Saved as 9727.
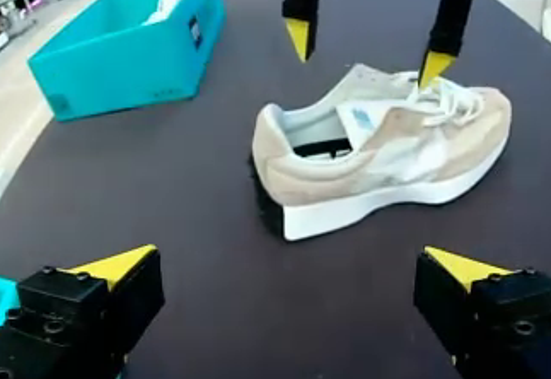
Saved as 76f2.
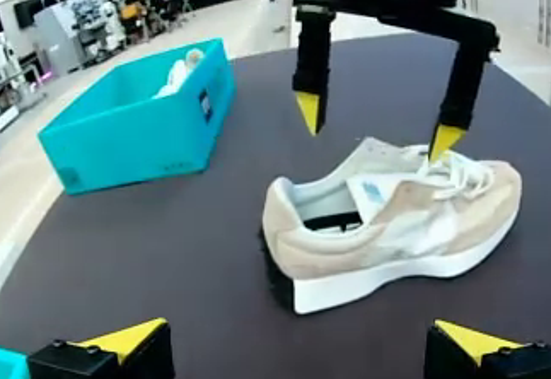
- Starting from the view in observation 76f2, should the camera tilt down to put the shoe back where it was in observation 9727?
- Yes
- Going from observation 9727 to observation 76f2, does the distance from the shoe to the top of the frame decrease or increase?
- Increase
